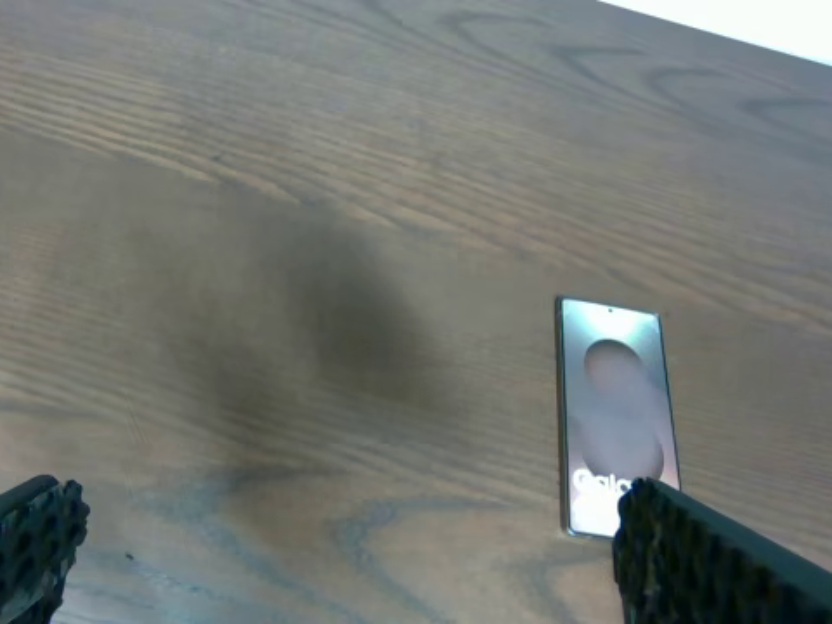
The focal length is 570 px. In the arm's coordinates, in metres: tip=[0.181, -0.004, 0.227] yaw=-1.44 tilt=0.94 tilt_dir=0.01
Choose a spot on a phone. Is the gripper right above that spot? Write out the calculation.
Phone: at (617, 449)
Spot straight below the gripper: (273, 571)
Error right in the picture ~ 0.218 m
Error up in the picture ~ 0.076 m
Picture right, in the arm's axes = (cos(yaw), sin(yaw)) = (cos(-1.44), sin(-1.44)) = (0.130, -0.991)
Picture up, in the arm's axes = (-sin(yaw), cos(yaw)) = (0.991, 0.130)
Move = error right * picture right + error up * picture up = 0.218 * (0.130, -0.991) + 0.076 * (0.991, 0.130) = (0.104, -0.206) m
New position = tip + move = (0.181, -0.004) + (0.104, -0.206) = (0.285, -0.210) m
Distance to move = sqrt(0.104**2 + (-0.206)**2) = 0.231 m
Lined up (within 0.02 m)? 0.231 >= 0.02, so no
